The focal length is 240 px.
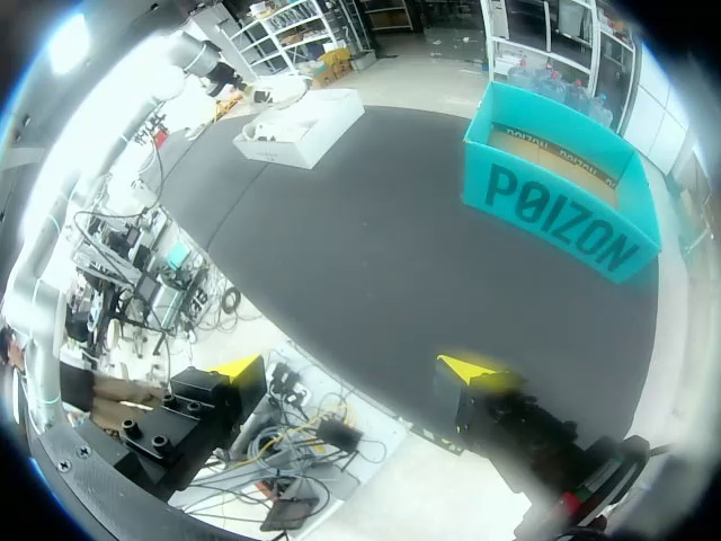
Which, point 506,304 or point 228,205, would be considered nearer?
point 506,304

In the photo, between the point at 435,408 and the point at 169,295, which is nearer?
the point at 435,408

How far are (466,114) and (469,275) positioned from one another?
6.638ft

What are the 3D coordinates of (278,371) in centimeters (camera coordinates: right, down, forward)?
(-36.6, 48.7, 107.4)

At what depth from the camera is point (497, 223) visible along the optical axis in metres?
0.387

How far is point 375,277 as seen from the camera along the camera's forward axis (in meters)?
0.431

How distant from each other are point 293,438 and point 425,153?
122.7 centimetres

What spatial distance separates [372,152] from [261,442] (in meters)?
1.236

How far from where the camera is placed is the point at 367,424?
0.902 metres

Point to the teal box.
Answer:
[562, 196]

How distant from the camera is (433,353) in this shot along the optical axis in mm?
350

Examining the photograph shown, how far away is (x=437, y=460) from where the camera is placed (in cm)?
80.1

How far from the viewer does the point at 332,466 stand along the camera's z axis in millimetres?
795

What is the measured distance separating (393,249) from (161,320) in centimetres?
207.4

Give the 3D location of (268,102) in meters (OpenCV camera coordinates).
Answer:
(-0.260, -0.530, 0.564)

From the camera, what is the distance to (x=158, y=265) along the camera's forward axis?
1.814 metres

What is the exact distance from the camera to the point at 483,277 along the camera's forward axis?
14.33 inches

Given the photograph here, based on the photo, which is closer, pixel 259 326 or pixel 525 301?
pixel 525 301
